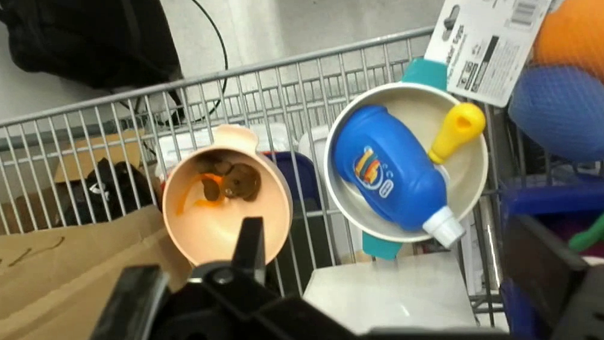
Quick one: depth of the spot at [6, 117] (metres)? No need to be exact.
I'd estimate 0.86 metres.
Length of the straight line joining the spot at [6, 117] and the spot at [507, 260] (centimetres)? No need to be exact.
That's roughly 96 centimetres.
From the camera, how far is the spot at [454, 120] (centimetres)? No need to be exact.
Maybe 32 centimetres.
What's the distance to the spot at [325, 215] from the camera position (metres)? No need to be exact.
About 0.43 metres.
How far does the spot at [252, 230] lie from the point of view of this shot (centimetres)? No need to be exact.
It's roughly 14 centimetres from the lens.
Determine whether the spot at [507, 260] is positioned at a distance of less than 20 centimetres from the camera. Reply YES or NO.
YES
